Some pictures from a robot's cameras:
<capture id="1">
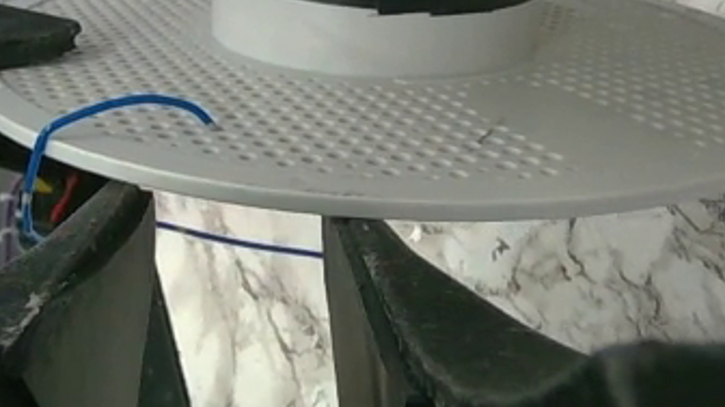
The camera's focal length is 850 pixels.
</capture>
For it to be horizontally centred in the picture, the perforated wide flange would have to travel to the left.
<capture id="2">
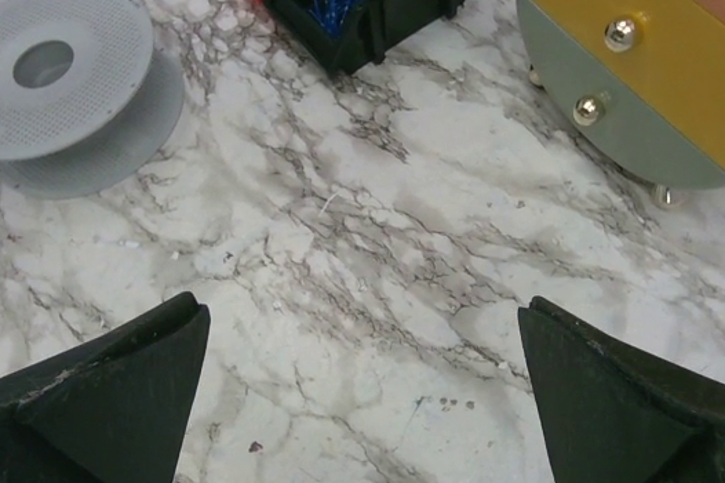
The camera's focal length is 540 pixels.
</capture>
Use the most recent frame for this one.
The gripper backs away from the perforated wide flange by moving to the right.
